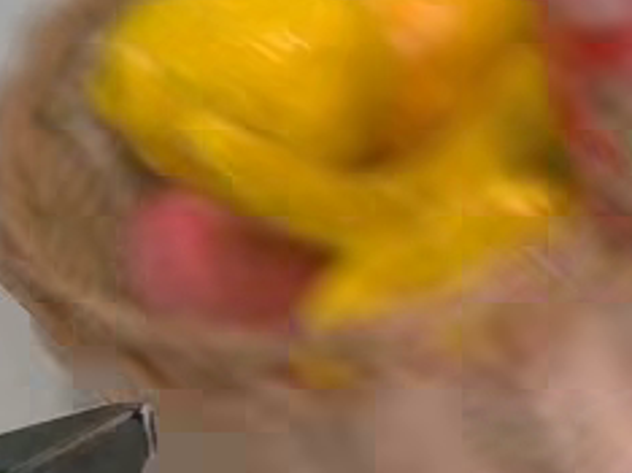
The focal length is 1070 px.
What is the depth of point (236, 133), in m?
0.240
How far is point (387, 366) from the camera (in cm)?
16.9
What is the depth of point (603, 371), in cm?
19.1
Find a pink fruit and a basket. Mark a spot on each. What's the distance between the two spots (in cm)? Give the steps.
Pink fruit: at (212, 263), depth ≈ 24.0 cm
Basket: at (525, 468), depth ≈ 20.6 cm
Gap across the image ≈ 8.0 cm
Depth gap = 24.0 - 20.6 = 3.4 cm
Distance = sqrt(gap across the image^2 + depth gap^2) = sqrt(8.0^2 + 3.4^2) = 8.7 cm
